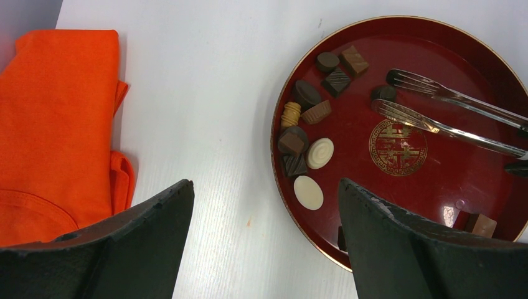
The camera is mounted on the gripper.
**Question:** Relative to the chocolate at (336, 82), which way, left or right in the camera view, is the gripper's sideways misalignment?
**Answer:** Left.

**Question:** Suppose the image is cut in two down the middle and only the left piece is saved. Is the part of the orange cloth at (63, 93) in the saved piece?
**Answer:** Yes.

